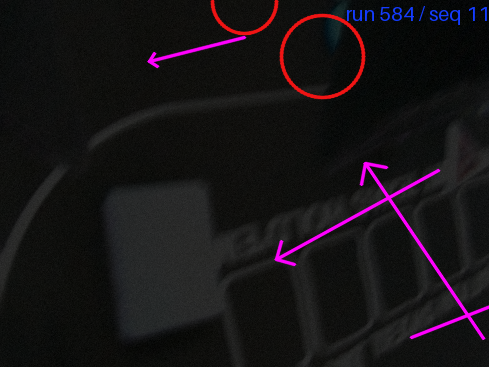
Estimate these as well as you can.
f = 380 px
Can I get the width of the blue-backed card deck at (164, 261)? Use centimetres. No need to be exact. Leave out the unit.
7
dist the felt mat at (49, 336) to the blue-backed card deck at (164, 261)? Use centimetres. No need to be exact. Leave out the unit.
8
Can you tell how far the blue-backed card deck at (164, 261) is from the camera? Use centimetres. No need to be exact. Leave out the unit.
24
